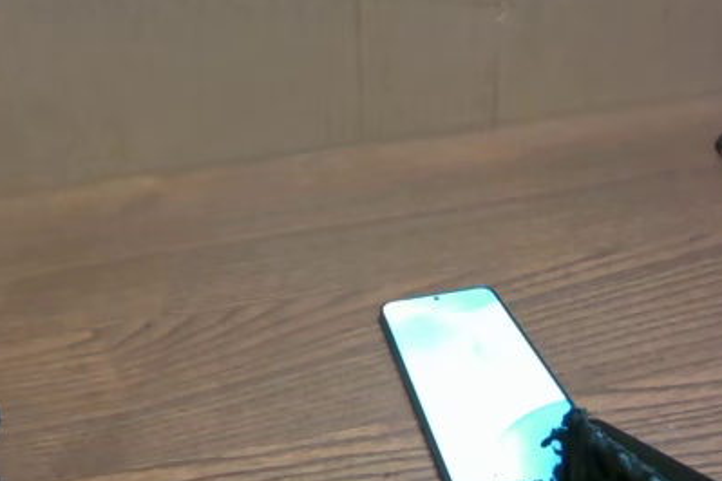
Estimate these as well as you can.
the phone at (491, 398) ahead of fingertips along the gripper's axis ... 16 cm
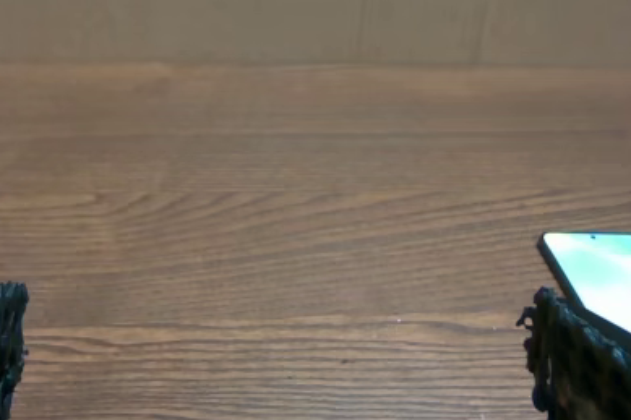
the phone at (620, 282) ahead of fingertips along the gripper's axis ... 18 cm
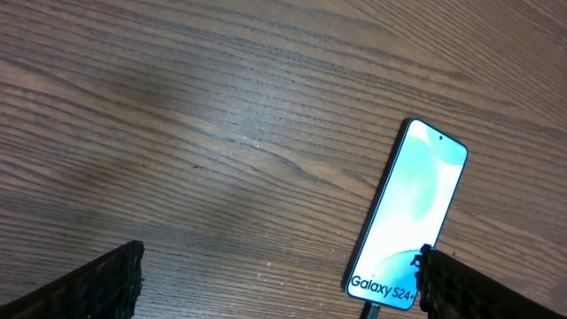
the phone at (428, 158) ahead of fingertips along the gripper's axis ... 15 cm
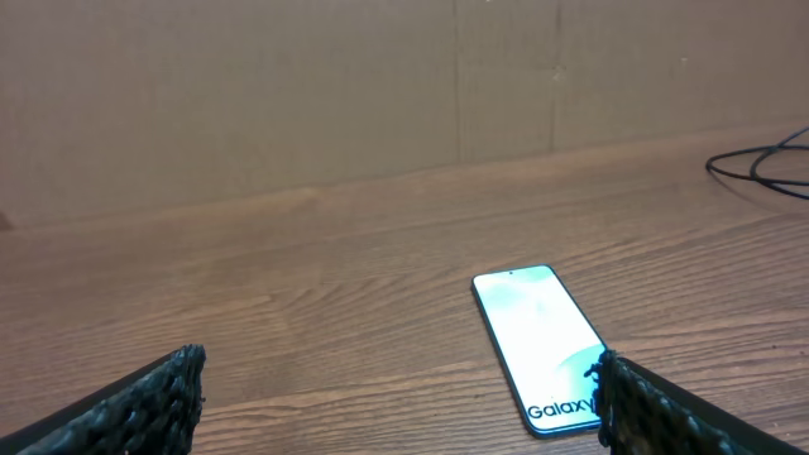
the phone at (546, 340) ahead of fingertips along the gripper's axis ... 17 cm
